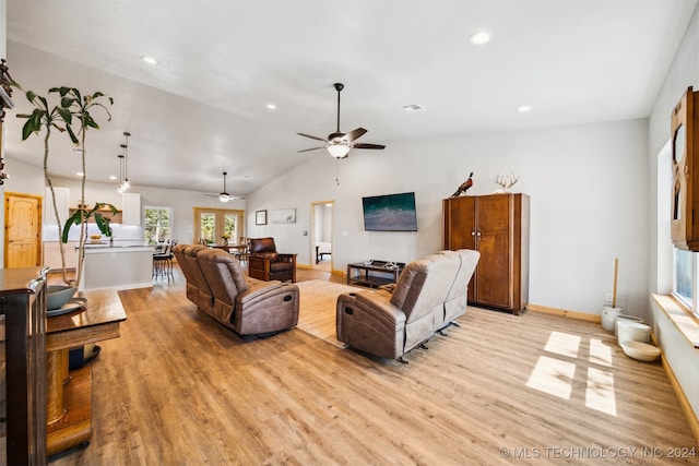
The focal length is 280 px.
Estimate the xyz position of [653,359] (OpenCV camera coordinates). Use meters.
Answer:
(2.83, 1.18, 2.59)

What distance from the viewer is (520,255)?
4.00 metres

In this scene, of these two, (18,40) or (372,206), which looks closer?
(18,40)

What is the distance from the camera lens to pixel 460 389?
218 centimetres

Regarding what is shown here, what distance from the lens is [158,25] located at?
2.53 m

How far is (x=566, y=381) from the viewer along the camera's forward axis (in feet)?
7.55

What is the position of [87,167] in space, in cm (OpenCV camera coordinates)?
(-662, -166, 703)

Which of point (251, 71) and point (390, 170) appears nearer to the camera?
point (251, 71)

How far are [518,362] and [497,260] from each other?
1770 mm

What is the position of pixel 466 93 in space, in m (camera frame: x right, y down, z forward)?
(1.43, -1.70, 3.38)

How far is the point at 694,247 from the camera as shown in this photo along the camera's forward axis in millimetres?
1144

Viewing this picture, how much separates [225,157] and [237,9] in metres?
5.52

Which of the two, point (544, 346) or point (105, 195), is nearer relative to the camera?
point (544, 346)

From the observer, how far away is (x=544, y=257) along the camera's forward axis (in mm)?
4195

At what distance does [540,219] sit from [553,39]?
8.71 feet

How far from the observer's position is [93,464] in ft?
4.79

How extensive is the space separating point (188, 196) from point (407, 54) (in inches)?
379

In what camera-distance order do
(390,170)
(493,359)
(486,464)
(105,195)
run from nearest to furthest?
(486,464) < (493,359) < (390,170) < (105,195)

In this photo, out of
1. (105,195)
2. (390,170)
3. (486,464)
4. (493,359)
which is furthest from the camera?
(105,195)

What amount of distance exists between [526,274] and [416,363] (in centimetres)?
276

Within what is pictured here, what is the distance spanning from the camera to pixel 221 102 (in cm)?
423

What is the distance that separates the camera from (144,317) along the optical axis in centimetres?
377

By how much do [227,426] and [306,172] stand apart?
7.06 metres
